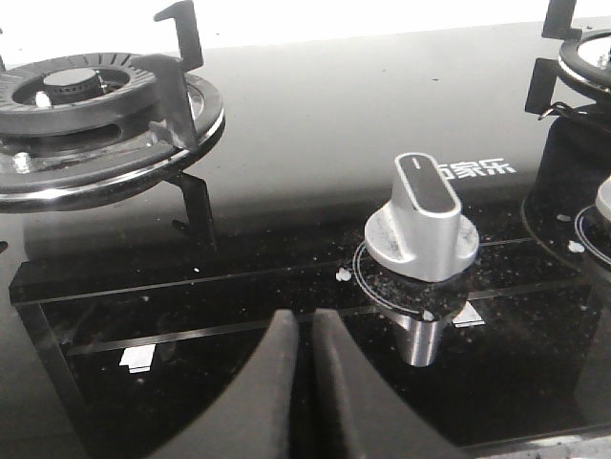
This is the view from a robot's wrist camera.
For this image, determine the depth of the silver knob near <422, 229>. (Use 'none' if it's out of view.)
about 0.16 m

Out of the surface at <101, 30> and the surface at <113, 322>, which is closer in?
the surface at <113, 322>

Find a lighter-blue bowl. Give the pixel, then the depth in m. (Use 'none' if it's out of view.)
none

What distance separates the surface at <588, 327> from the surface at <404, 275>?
about 0.06 m

